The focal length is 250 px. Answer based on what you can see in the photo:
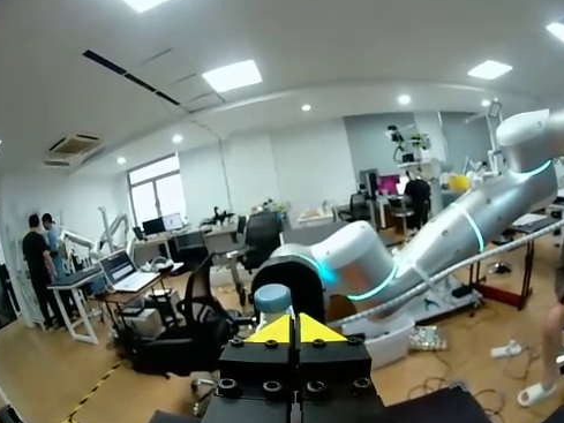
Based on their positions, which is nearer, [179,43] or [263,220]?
[179,43]

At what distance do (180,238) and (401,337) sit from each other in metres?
4.746

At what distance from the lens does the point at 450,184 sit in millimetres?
3953

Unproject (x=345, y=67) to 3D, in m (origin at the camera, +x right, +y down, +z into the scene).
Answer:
(0.789, -1.878, 2.697)

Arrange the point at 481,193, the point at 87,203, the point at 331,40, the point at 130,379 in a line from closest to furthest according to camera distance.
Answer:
the point at 481,193
the point at 130,379
the point at 331,40
the point at 87,203

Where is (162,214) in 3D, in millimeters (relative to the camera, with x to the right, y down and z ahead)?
(-2812, 52, 5261)

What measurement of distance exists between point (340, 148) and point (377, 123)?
103.0 centimetres

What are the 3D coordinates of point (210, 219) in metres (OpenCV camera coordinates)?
(-1.263, 0.135, 4.204)

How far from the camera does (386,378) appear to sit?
1.139 metres

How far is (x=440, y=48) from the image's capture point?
1.987 m

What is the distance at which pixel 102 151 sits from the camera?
10.882ft

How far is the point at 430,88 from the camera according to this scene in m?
3.155

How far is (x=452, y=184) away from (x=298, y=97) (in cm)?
326.5

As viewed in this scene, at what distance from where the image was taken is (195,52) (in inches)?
72.56

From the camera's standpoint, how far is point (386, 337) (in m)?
1.195

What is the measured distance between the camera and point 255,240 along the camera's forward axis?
9.468ft

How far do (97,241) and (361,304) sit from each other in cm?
257.5

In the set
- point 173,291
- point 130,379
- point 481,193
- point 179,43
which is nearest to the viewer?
point 481,193

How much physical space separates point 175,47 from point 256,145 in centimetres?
324.2

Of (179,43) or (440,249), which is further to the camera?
(179,43)

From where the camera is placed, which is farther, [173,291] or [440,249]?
[173,291]

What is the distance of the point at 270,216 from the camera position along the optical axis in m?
3.160

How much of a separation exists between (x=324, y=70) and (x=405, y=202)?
8.160 ft
